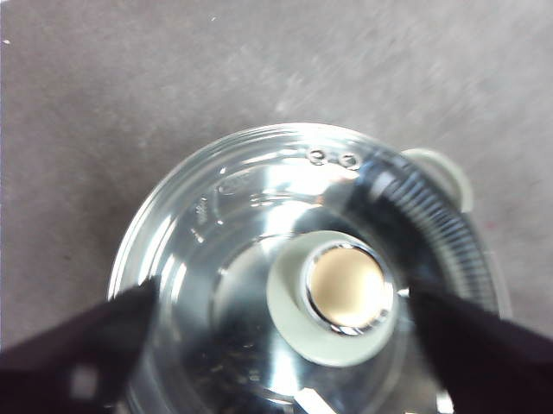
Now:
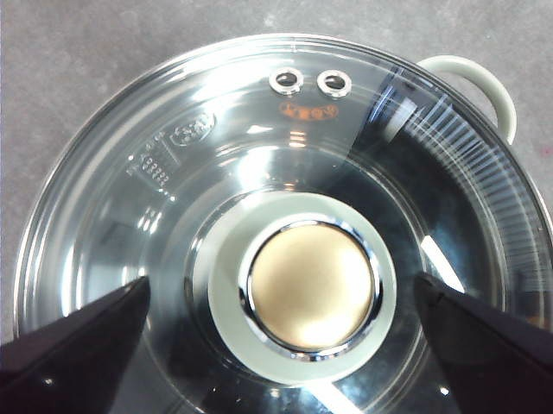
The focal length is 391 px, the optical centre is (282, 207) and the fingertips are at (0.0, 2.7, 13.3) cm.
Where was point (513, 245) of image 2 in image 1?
[466, 291]
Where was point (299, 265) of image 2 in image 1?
[340, 271]
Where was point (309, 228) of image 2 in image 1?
[345, 249]
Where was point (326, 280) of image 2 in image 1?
[357, 282]
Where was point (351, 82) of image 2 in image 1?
[361, 161]
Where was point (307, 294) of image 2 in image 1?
[345, 290]
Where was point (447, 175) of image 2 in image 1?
[418, 232]
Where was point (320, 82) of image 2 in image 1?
[340, 159]
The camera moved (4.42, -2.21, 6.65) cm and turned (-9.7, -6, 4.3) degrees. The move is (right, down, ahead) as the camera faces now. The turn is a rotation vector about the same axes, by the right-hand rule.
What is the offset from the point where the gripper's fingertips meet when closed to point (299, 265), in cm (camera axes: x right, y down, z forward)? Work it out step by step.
Match in image 1: (340, 271)
Lens distortion: small
Corrected for the turn = (340, 271) rotated by (9.7, 6, -4.3) degrees = (384, 199)
Parallax in x = 384 − 299 = 85 px
Pixels from centre = 384 − 282 = 102 px
Depth = (focal length × move right − pixels from centre × move ahead) / parallax = (391 × 4.42 − 102 × 6.65) / 85 = (1728.22 − 678.3) / 85 = 1049.92 / 85 = 12.4 cm
Right of the camera = (x − centre x) × depth / focal length = (299 − 282) × 12.4 / 391 = 0.5 cm
Down from the camera = (y − centre y) × depth / focal length = (265 − 207) × 12.4 / 391 = 1.8 cm
From the fingertips = (right, down, depth) − fingertips = (0.5, 1.8, 12.4) − (0.0, 2.7, 13.3) = (0.5, -0.9, -0.9) cm
Is that point where the fingertips would close? maybe
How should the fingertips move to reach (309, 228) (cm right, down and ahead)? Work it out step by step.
Match in image 1: (345, 249)
Lens distortion: small
Corrected for the turn = (345, 249) rotated by (9.7, 6, -4.3) degrees = (388, 176)
Parallax in x = 388 − 309 = 79 px
Pixels from centre = 388 − 282 = 106 px
Depth = (focal length × move right − pixels from centre × move ahead) / parallax = (391 × 4.42 − 106 × 6.65) / 79 = (1728.22 − 704.9) / 79 = 1023.32 / 79 = 13.0 cm
Right of the camera = (x − centre x) × depth / focal length = (309 − 282) × 13.0 / 391 = 0.9 cm
Down from the camera = (y − centre y) × depth / focal length = (228 − 207) × 13.0 / 391 = 0.7 cm
From the fingertips = (right, down, depth) − fingertips = (0.9, 0.7, 13.0) − (0.0, 2.7, 13.3) = (0.9, -2.0, -0.3) cm
Is that point where the fingertips would close? no
